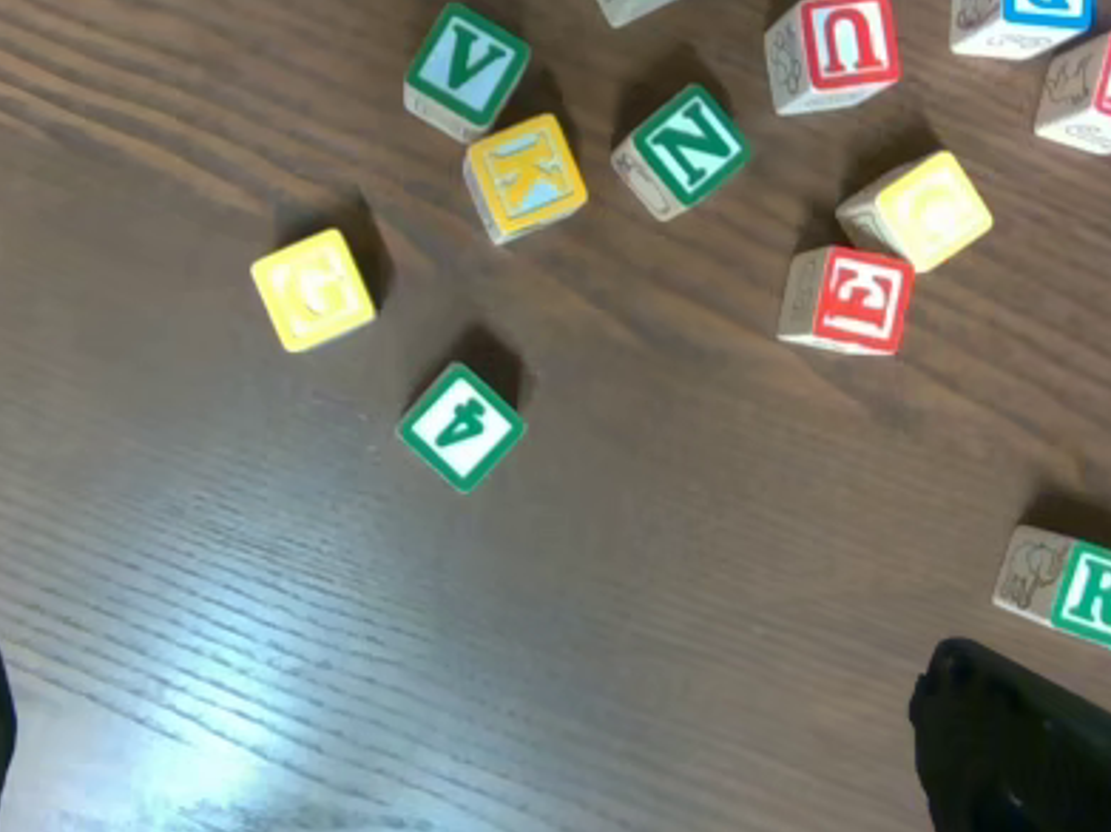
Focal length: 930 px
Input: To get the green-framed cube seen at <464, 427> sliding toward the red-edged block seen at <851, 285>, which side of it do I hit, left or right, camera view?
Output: left
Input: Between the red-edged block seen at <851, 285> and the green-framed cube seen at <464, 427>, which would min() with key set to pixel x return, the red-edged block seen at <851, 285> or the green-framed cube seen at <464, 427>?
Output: the green-framed cube
